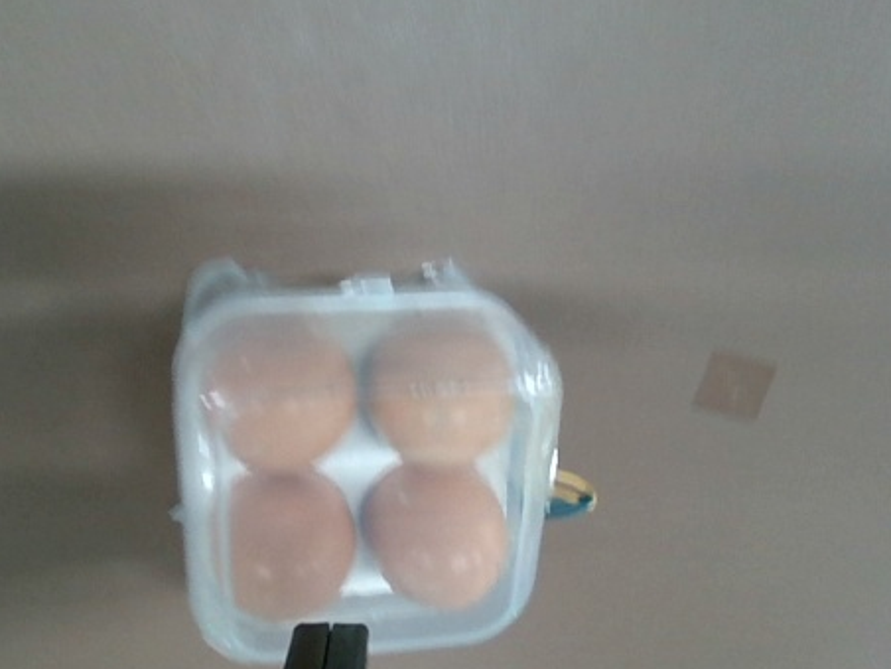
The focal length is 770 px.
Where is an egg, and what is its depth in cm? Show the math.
Position in the image: (436, 529)
Edge pixels: (369, 537), (507, 537)
Apparent size = 507 - 369 = 138 px
Actual size ≈ 4.0 cm
Distance from the camera = focal length × actual size / apparent size = 770 × 4.0 / 138 = 22.3 cm
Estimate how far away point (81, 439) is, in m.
0.244
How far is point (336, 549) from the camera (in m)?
0.214
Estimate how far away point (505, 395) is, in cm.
20.5
